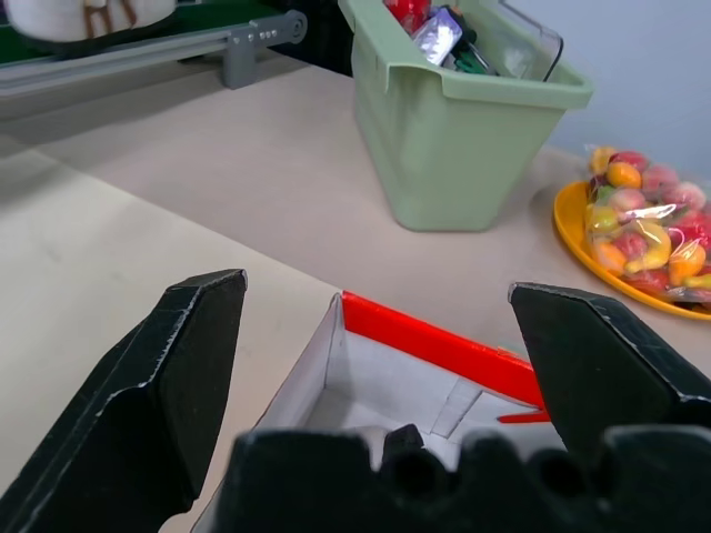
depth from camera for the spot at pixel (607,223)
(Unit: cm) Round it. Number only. 36
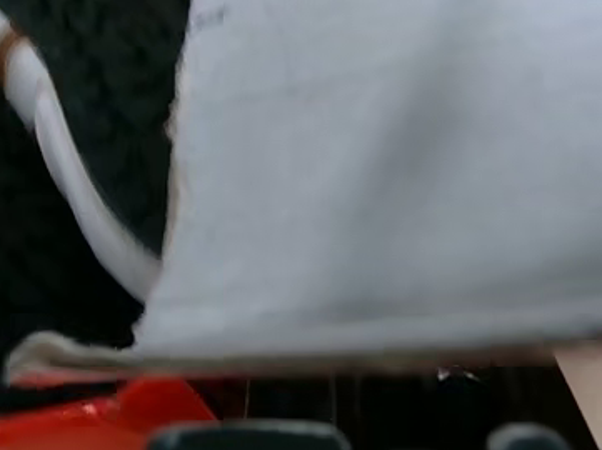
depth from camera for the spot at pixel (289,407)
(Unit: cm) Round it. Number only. 7
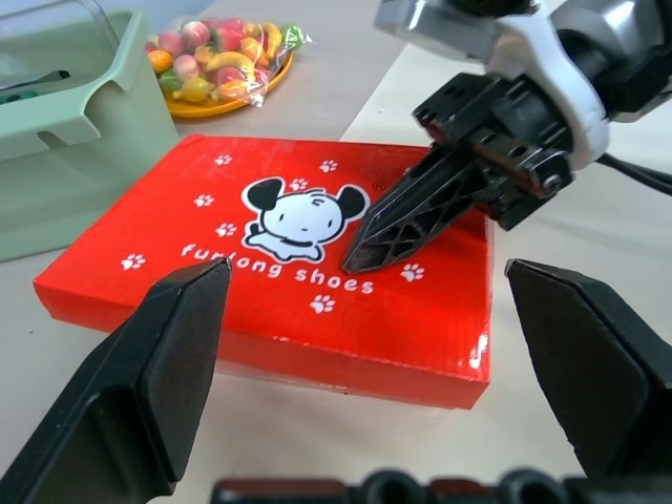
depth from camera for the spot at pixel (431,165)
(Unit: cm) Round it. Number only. 18
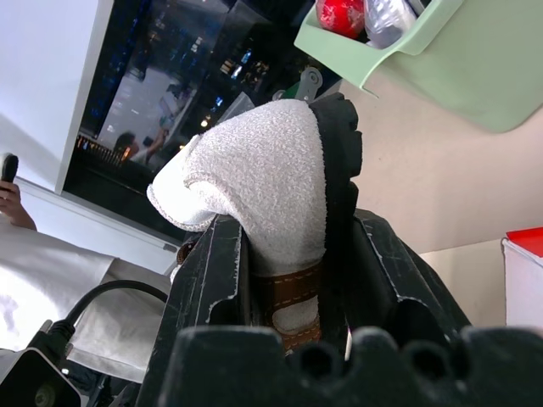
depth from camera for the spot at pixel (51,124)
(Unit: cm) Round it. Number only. 116
